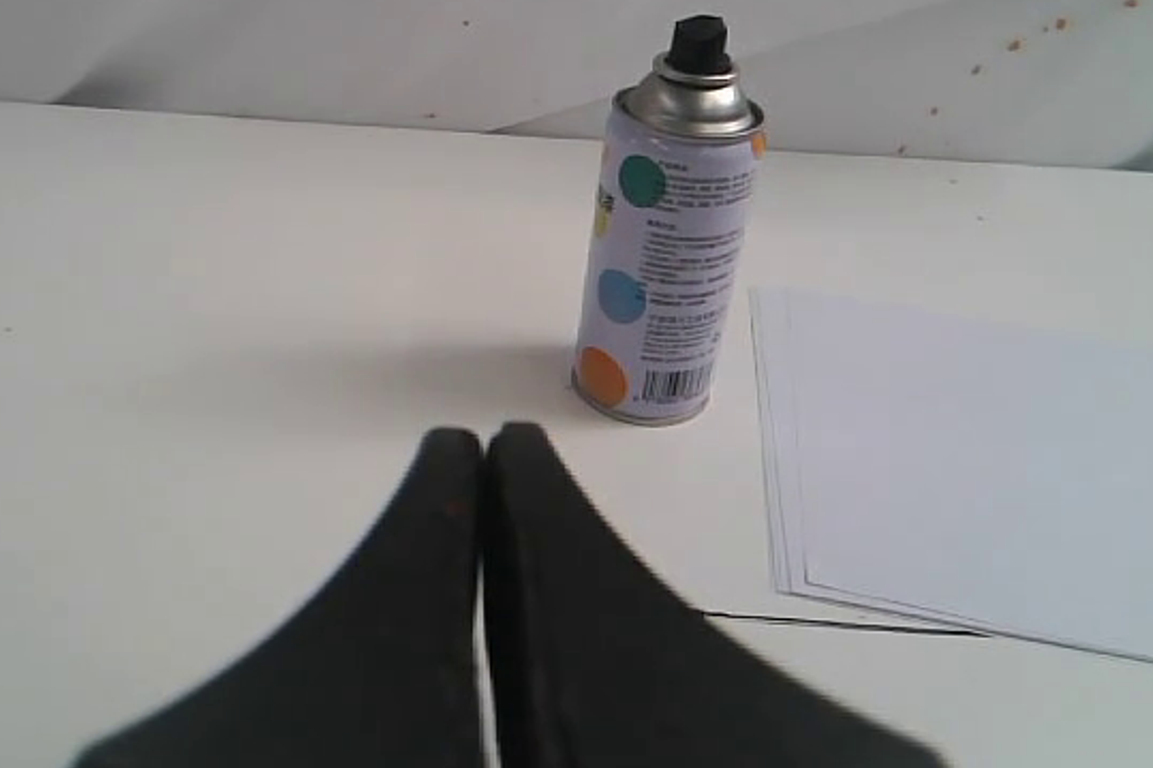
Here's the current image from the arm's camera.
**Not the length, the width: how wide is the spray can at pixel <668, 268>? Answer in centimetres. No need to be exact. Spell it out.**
six centimetres

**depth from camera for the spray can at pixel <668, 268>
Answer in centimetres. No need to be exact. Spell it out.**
forty centimetres

